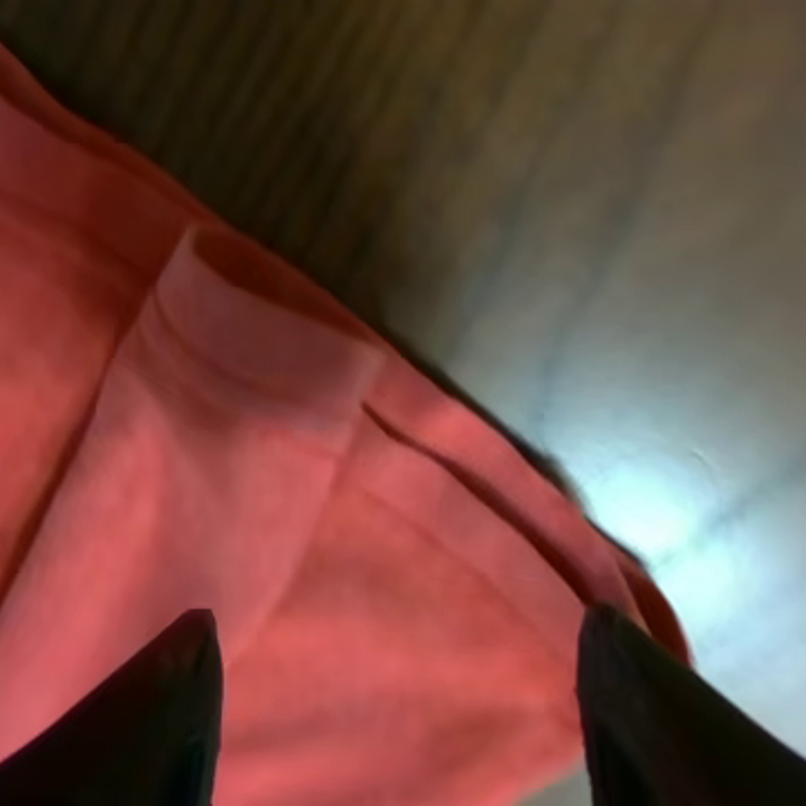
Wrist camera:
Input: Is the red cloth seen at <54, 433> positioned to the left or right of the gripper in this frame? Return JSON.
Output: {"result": "left"}
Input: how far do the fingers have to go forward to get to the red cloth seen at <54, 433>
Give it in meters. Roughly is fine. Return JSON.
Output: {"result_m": 0.05}
